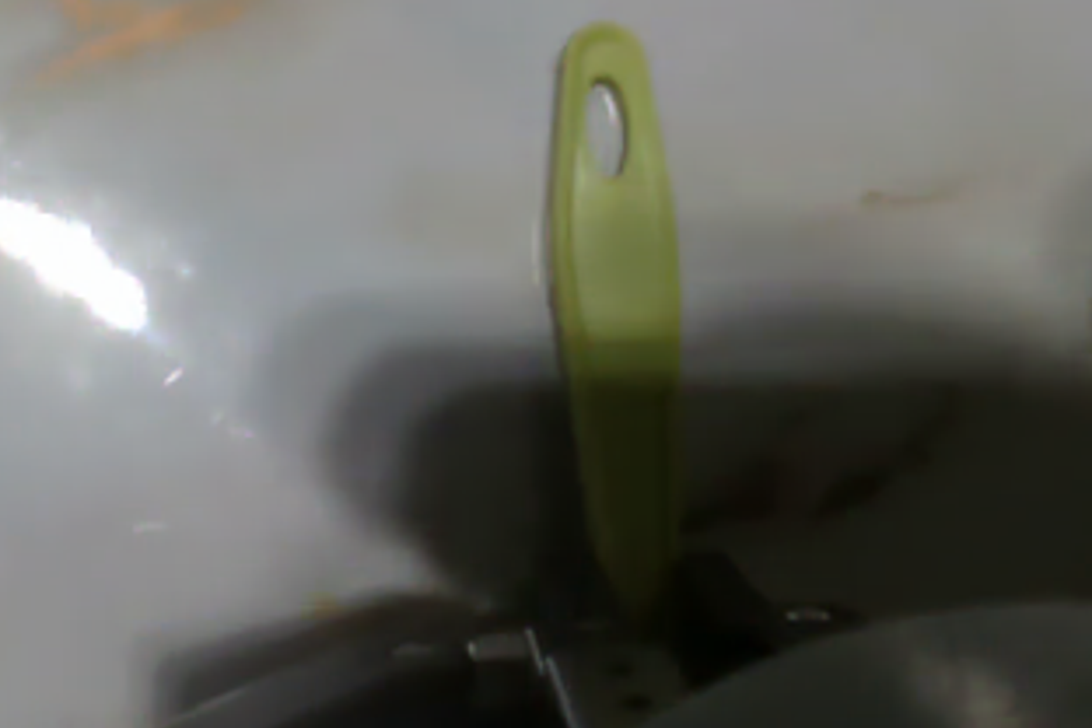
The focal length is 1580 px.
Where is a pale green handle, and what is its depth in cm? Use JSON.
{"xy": [610, 243], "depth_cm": 21.7}
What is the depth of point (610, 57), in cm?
22.2
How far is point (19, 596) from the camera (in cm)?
21.0
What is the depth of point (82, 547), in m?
0.21
